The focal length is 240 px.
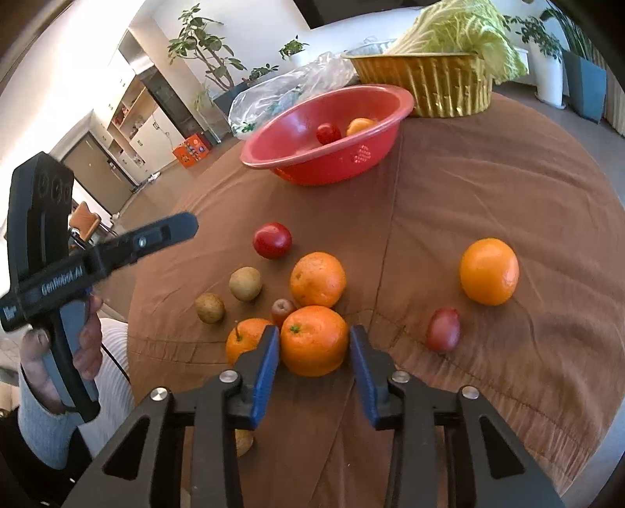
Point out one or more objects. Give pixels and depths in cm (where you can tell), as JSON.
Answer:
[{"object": "brown-clothed round table", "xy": [488, 188], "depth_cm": 15.0}, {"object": "small reddish fruit", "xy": [283, 310]}]

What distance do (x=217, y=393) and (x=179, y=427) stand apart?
23 millimetres

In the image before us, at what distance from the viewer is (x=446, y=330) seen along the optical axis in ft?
0.335

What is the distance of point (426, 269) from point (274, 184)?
0.692 ft

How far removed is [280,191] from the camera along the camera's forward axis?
0.260 m

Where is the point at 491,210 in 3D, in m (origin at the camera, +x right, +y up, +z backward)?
(0.134, 0.046, -0.139)

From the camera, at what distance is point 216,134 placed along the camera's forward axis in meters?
2.451

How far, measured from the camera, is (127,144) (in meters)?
3.058

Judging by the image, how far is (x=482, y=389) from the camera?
8.8cm

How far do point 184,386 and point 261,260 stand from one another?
13.1cm

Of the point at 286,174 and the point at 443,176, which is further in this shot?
the point at 286,174

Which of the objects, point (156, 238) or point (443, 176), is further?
point (443, 176)

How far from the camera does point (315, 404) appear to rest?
12.1 centimetres

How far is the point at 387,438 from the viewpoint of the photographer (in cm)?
9.5

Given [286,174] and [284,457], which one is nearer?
[284,457]

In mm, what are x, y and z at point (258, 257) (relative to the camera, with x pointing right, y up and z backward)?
(-50, 12, -212)

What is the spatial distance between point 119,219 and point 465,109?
16.914 ft

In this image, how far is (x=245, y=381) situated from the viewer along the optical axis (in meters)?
0.076
